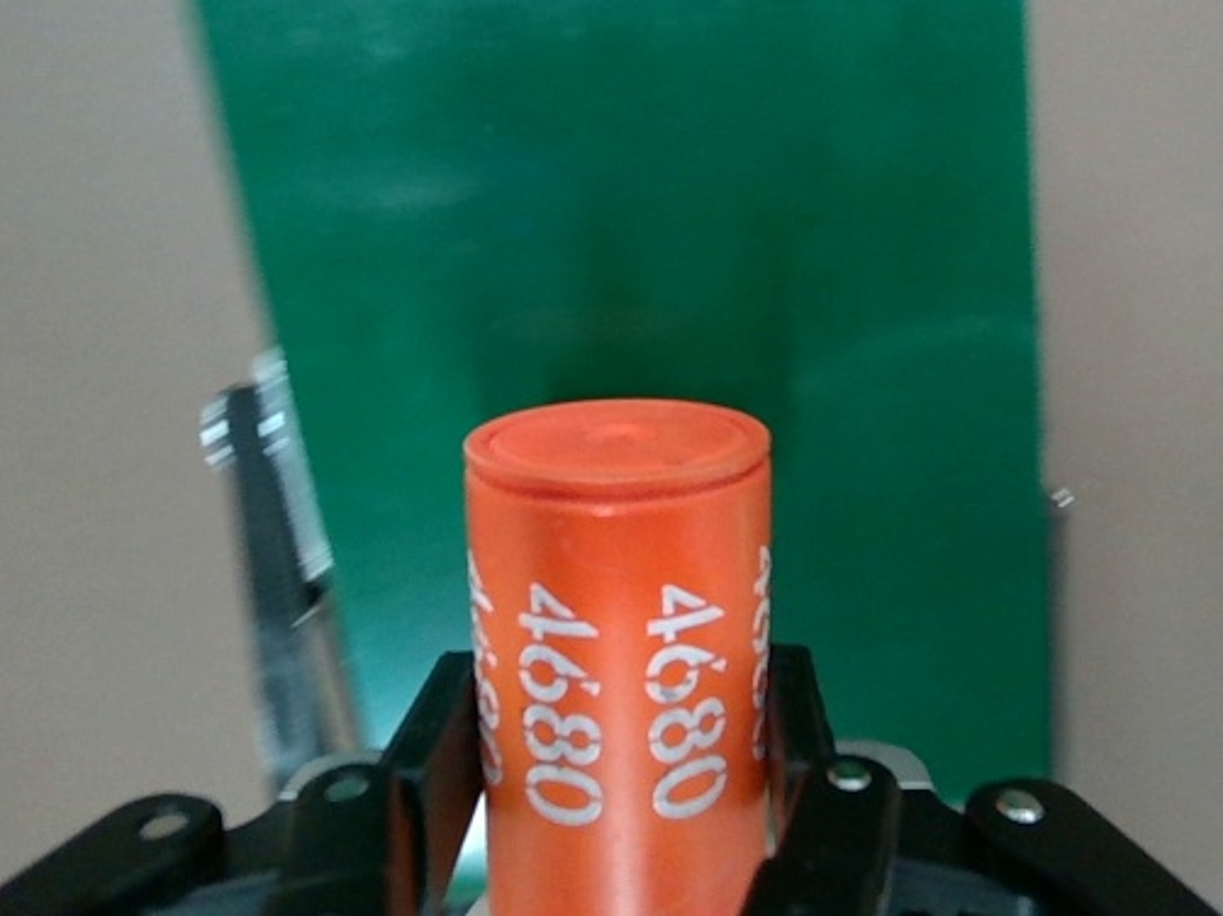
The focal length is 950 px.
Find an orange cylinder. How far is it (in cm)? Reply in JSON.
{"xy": [615, 512], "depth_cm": 12.2}
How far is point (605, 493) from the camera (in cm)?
12.3
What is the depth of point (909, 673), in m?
0.208
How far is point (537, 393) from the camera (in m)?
0.184
